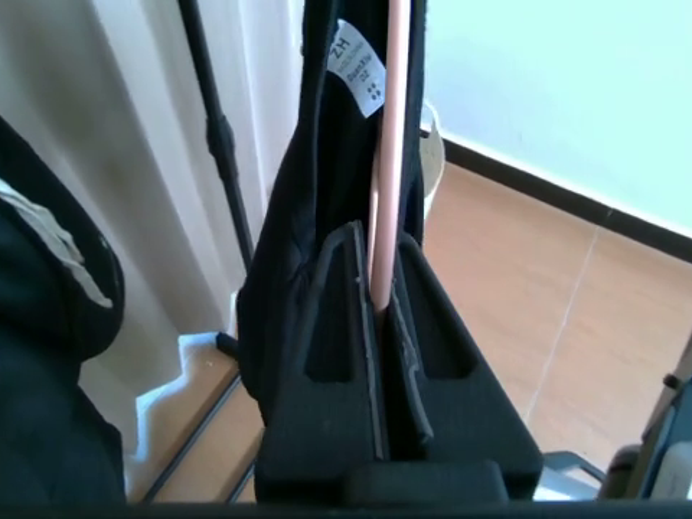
(1) Which of the two, point (x=270, y=142) or point (x=486, y=218), is further from the camera? Tell me briefly.
Solution: Looks like point (x=486, y=218).
(2) How much further from the lens than point (x=36, y=91) is point (x=583, y=227) in metres? Answer in a sentence.
Solution: Point (x=583, y=227) is farther by 0.99 m.
(3) Estimate depth: point (x=545, y=340). Measure in metres. Tell me briefly.
Solution: Roughly 1.33 m from the viewpoint.
(4) What is the true 3D distance from point (x=56, y=359) to point (x=486, y=218) in metres? Answer in a sentence.
Solution: It comes to 1.44 m.
(5) Using depth, how far is point (x=270, y=142) from point (x=545, y=340) in metres? Tell me briefly.
Solution: Roughly 0.93 m in a straight line.
(6) What's the camera depth reading for point (x=56, y=359) in metres? Tell me briefly.
Solution: Estimated at 0.40 m.
(7) Depth estimate for point (x=611, y=90), please. Measure in metres. Tell me briefly.
Solution: 1.28 m, roughly.
(8) how far between point (x=611, y=90) and point (x=583, y=227)
Measure in metres. Answer in a sentence.
Solution: I get 0.47 m.
